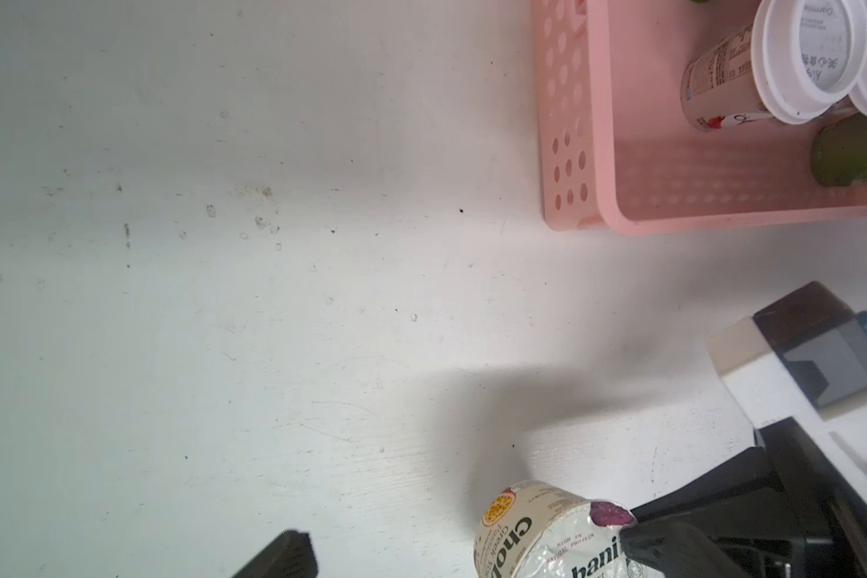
- fingertip plane to the basket near (664, 189): 9.0 inches
- claw alignment to the basket near (664, 189): 4.9 inches to the right and 1.6 inches up
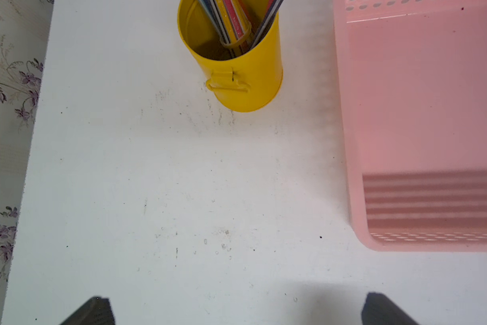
- fingertip plane to the yellow pencil cup near (244, 80): 7.6 inches
- claw alignment to the yellow pencil cup near (244, 80): 0.2 inches to the right and 1.3 inches up
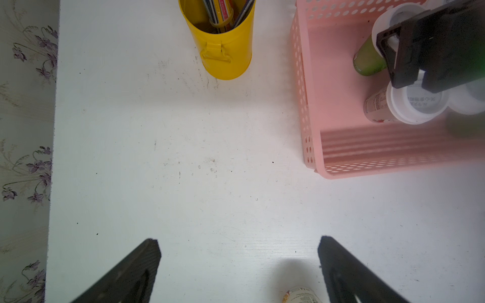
- fingertip plane to the basket near (351, 146): 7.9 inches
- claw alignment to the yellow pencil cup near (226, 48): 0.7 inches to the left and 3.8 inches up
